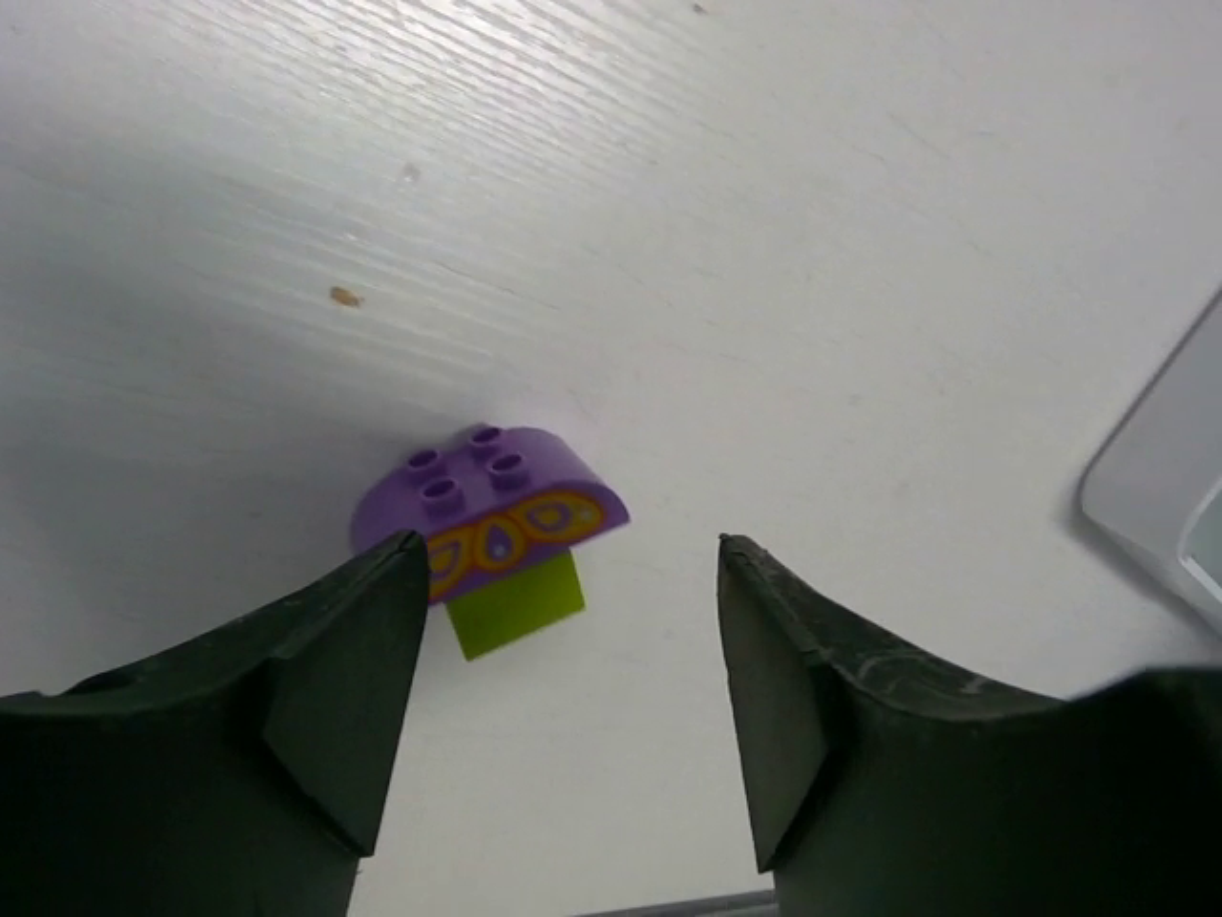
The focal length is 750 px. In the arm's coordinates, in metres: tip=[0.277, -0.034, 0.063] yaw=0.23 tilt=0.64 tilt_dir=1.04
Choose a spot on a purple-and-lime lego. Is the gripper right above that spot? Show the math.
Purple-and-lime lego: pixel (499, 501)
Spot straight below the gripper: (531, 507)
Gap right in the image ≈ -0.007 m
Gap up in the image ≈ 0.002 m
Image right, in the arm's axes = (cos(yaw), sin(yaw)) = (cos(0.23), sin(0.23)) = (0.974, 0.228)
Image up, in the arm's axes = (-sin(yaw), cos(yaw)) = (-0.228, 0.974)
Move = gap right × image right + gap up × image up = -0.007 × (0.974, 0.228) + 0.002 × (-0.228, 0.974) = (-0.007, 0.000) m
New position = tip + move = (0.277, -0.034) + (-0.007, 0.000) = (0.270, -0.034) m
Distance to move = √((-0.007)² + 0.000²) = 0.007 m
Lined up (within 0.02 m)? 0.007 < 0.02, so yes
